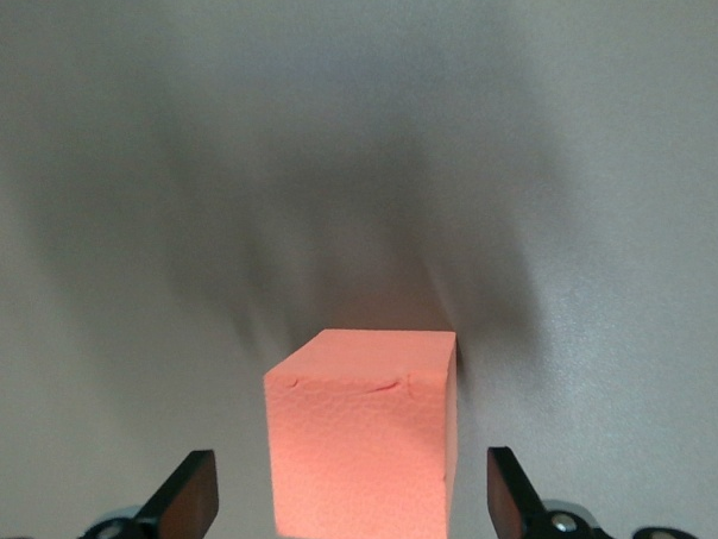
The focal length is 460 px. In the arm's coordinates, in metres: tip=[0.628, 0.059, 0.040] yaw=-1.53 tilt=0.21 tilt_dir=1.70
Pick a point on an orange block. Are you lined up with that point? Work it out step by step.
Orange block: at (363, 402)
Where the gripper would land: (352, 453)
Gap right in the picture ≈ 0.009 m
Gap up in the picture ≈ 0.027 m
Picture right, in the arm's axes = (cos(yaw), sin(yaw)) = (cos(-1.53), sin(-1.53)) = (0.041, -0.999)
Picture up, in the arm's axes = (-sin(yaw), cos(yaw)) = (0.999, 0.041)
Move = gap right · picture right + gap up · picture up = 0.009 · (0.041, -0.999) + 0.027 · (0.999, 0.041) = (0.027, -0.008) m
New position = tip + move = (0.628, 0.059) + (0.027, -0.008) = (0.655, 0.051) m
Distance to move = √(0.027² + (-0.008)²) = 0.028 m
Lined up (within 0.02 m)? 0.028 ≥ 0.02, so no
